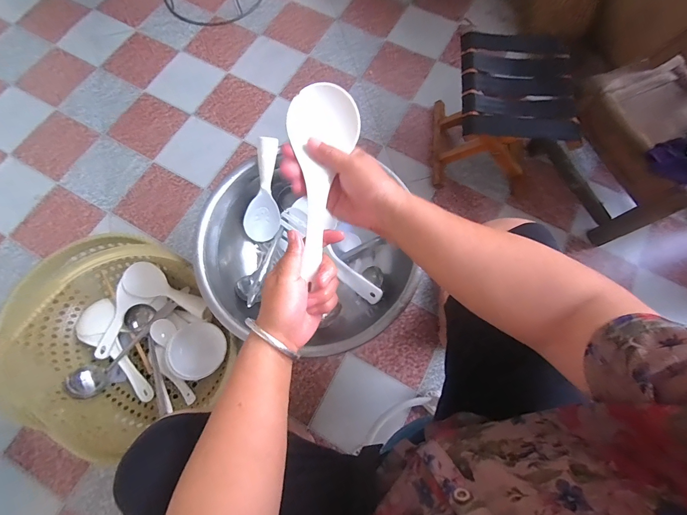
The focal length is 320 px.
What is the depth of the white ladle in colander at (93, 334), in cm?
62.5
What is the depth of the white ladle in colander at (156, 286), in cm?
63.2
